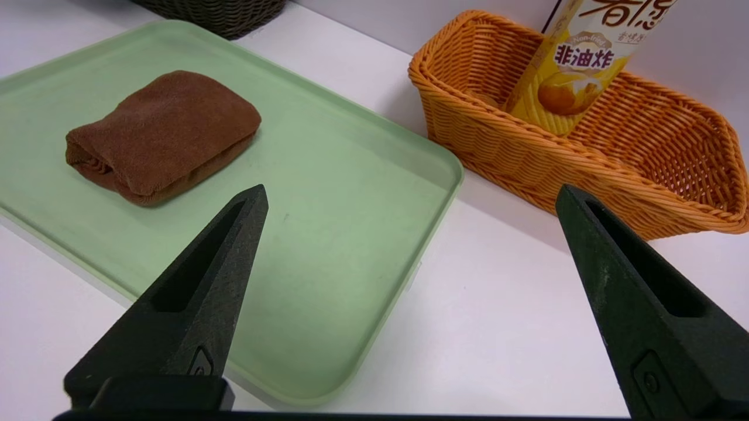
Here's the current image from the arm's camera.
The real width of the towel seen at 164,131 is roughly 8 cm.
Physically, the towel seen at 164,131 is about 13 cm in length.
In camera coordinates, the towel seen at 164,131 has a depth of 27 cm.
